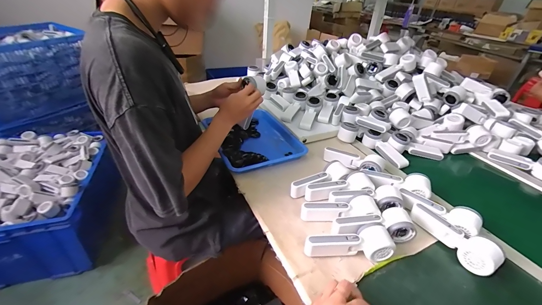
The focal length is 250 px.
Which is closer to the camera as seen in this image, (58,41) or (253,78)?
(253,78)

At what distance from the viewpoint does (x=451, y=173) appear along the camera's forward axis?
894 millimetres

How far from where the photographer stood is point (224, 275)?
2.800ft

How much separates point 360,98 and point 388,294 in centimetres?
69.0

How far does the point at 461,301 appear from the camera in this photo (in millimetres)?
438

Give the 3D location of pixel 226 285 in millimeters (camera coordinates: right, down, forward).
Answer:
(-163, 485, 913)

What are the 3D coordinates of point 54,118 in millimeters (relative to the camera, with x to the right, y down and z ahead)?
(-1303, -206, 1508)

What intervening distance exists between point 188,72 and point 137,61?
6.198 feet

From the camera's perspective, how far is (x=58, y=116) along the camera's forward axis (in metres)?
1.518

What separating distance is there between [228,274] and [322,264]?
50.4 cm

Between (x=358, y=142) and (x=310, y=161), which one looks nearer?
(x=310, y=161)

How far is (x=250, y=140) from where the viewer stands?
83.7cm

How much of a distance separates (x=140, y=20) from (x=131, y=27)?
0.249ft

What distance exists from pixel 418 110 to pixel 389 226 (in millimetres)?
596

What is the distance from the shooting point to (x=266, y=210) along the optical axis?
0.592 meters

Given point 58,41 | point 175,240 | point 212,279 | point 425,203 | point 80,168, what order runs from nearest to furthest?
point 425,203 < point 175,240 < point 212,279 < point 80,168 < point 58,41

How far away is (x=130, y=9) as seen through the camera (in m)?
0.494

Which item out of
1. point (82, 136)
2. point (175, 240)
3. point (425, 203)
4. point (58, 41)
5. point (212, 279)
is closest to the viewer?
point (425, 203)

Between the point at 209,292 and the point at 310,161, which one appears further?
the point at 209,292

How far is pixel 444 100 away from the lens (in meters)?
0.949

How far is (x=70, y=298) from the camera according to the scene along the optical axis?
3.424ft

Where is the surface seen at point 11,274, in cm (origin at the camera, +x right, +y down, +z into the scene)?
(-109.1, 51.3, 105.3)

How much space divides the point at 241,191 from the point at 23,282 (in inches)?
47.61
